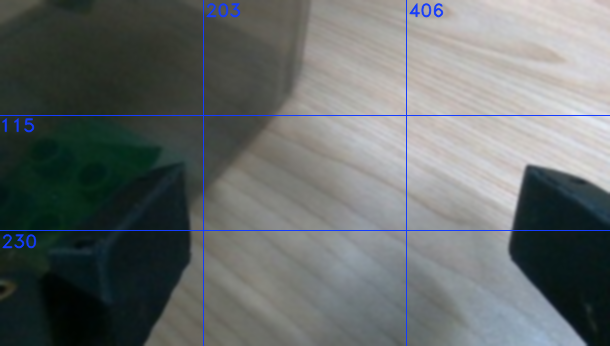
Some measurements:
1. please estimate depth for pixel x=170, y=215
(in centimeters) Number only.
8.5
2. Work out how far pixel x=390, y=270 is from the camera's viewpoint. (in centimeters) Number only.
12.1
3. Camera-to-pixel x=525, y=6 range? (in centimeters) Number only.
18.9
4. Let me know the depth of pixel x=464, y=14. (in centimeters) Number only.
18.6
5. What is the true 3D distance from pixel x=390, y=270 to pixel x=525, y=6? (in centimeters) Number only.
14.8
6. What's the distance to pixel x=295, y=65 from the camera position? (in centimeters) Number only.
16.6
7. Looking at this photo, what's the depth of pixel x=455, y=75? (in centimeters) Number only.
16.5
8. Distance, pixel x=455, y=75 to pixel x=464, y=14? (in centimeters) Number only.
4.1
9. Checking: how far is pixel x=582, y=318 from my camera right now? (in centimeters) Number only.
7.5
